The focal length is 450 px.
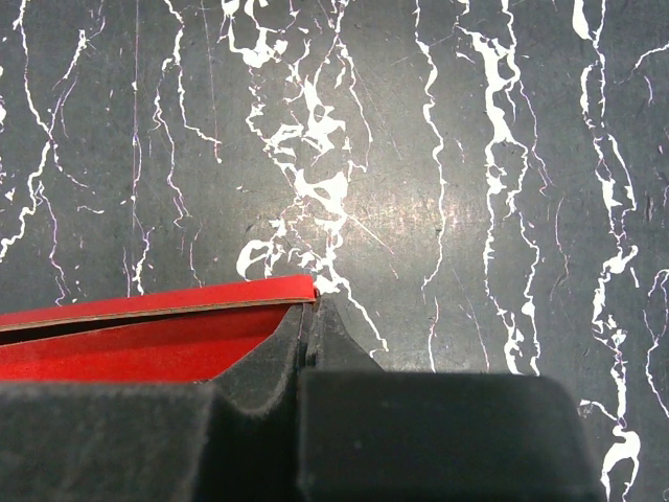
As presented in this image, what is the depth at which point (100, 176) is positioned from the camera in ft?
0.759

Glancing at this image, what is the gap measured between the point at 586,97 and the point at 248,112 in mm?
187

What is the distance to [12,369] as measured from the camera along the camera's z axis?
0.471 ft

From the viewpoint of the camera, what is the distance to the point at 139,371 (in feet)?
0.482

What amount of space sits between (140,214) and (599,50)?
267mm

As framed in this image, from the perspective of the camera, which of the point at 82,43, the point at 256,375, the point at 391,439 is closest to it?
the point at 391,439

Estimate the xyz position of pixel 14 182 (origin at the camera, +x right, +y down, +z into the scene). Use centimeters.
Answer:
(-16.2, -3.5, 22.8)

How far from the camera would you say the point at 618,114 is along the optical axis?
0.252 m

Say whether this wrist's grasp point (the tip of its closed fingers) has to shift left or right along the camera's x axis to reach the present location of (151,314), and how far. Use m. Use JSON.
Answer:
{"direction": "left", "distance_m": 0.049}

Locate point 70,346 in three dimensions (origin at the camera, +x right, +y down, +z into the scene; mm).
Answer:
(-85, 31, 144)

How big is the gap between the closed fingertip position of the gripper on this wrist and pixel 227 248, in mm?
99

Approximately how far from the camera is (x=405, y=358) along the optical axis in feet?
0.774

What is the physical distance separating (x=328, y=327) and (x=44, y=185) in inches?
7.64

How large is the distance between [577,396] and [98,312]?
0.235 meters

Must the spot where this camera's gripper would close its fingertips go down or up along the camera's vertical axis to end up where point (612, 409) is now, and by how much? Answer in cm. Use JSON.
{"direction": "down", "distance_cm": 6.7}

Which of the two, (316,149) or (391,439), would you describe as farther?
(316,149)

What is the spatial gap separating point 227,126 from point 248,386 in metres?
0.188

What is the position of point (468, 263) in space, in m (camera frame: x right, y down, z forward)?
(0.072, 0.007, 0.241)

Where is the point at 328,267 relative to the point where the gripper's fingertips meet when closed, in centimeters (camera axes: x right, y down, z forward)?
(0.4, -1.1, 8.7)

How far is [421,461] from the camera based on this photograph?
30 mm

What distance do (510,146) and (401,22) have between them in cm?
9.0

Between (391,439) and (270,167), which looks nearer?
(391,439)

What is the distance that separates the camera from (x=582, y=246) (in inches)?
9.69

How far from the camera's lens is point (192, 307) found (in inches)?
5.40

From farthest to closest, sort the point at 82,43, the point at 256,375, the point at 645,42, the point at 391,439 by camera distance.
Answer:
1. the point at 645,42
2. the point at 82,43
3. the point at 256,375
4. the point at 391,439

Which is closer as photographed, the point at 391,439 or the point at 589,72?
the point at 391,439

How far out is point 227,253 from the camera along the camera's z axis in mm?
233
